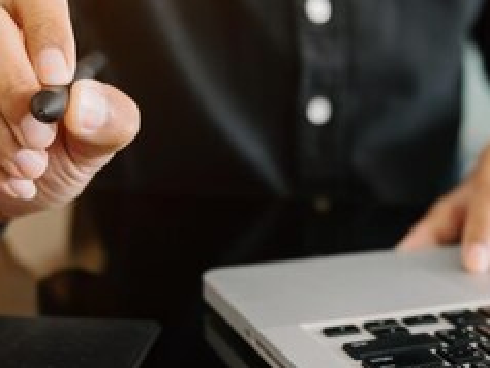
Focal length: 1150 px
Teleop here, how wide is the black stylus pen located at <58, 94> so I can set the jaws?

1.3 cm.

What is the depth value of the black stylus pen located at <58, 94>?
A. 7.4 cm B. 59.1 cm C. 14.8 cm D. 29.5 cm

B. 59.1 cm

